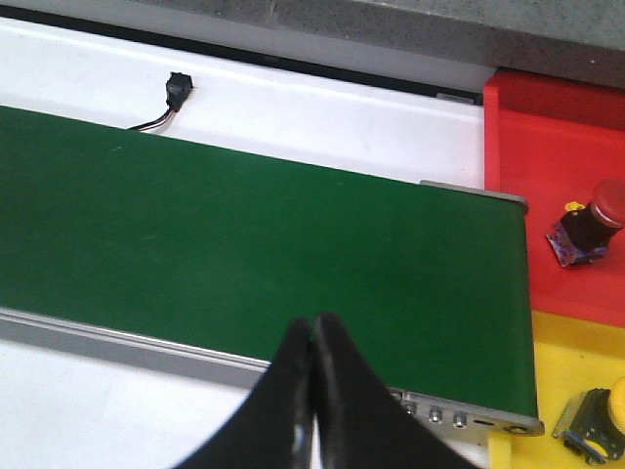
Input: In normalised coordinates running from -1 at the left edge to +1 at the right edge, is the red button at (608,194)'s horizontal coordinate negative or positive?
Output: Positive
Input: Turning the picture 90 degrees anticlockwise into portrait, which half would hold the yellow plastic tray at (580,354), the top or bottom?
Output: Top
